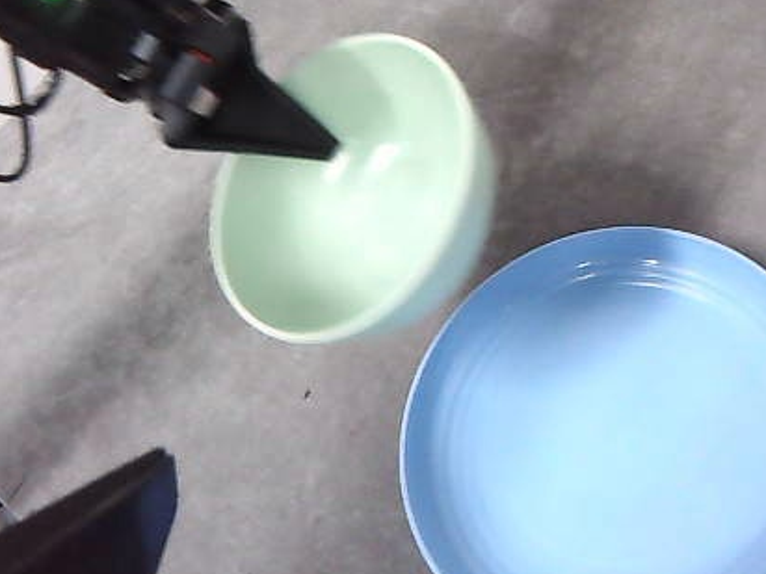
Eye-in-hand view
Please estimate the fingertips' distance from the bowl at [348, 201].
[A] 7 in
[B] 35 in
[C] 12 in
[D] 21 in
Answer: [C] 12 in
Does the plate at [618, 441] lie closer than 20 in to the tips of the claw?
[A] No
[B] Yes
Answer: [B] Yes
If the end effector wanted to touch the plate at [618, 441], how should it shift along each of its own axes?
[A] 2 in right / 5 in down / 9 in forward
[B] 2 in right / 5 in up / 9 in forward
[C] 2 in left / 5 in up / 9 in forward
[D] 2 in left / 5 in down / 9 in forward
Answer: [A] 2 in right / 5 in down / 9 in forward
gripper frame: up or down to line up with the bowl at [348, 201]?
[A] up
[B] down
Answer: [B] down
